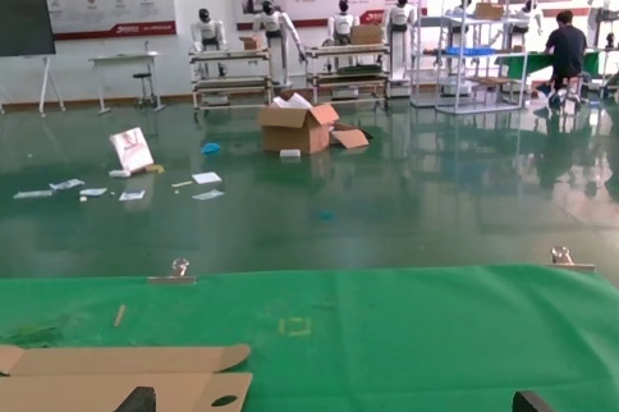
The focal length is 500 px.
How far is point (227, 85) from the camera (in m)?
6.779
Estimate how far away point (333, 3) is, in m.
7.114
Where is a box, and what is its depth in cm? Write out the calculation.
Pixel: (289, 127)
Endpoints: (263, 129), (328, 128)
Apparent span = √((328 − 263)² + (129 − 128)²) = 65 px
Physical span ≈ 58.6 cm
Depth = focal length × physical span / apparent span = 500 × 58.6 / 65 = 450.8 cm
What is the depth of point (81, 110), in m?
7.167
